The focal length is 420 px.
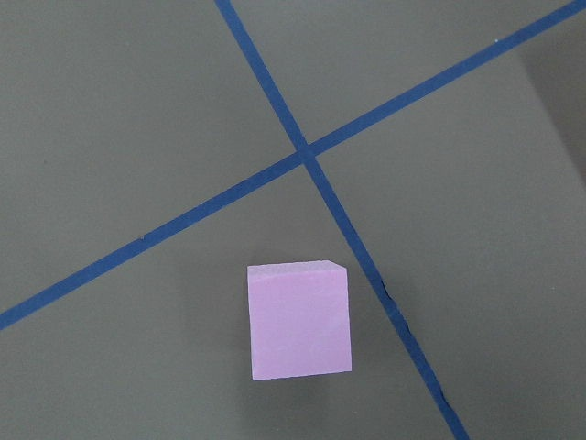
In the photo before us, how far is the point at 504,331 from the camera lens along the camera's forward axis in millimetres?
331

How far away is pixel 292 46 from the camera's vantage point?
12.38 inches

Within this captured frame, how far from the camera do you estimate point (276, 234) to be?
313 mm

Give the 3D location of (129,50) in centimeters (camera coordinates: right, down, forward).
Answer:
(-11.6, -12.2, 30.2)

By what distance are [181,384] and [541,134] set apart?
1.096 ft

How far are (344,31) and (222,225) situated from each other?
171mm

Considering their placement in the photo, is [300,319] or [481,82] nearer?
[300,319]

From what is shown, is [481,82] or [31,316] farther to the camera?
[481,82]

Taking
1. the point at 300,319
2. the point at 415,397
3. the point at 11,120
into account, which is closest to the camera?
the point at 300,319

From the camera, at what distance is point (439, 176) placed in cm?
32.6

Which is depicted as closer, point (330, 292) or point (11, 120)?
point (330, 292)

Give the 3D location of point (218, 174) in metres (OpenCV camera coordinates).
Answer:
(-0.054, -0.034, 0.309)

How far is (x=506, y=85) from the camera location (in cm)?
33.1

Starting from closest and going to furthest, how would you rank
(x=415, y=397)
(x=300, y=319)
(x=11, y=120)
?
(x=300, y=319) → (x=11, y=120) → (x=415, y=397)

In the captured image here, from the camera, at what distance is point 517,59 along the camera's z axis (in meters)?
0.332

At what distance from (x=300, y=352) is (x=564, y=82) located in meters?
0.297

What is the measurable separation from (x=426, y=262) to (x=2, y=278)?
30.5 centimetres

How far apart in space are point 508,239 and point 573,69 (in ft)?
0.483

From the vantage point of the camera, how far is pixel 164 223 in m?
0.305

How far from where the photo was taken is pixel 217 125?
30.9 centimetres

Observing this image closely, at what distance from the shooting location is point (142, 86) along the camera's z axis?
303 millimetres

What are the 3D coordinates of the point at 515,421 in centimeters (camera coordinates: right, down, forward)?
(17.5, 15.6, 33.1)

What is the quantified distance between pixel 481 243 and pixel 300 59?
19.6 cm
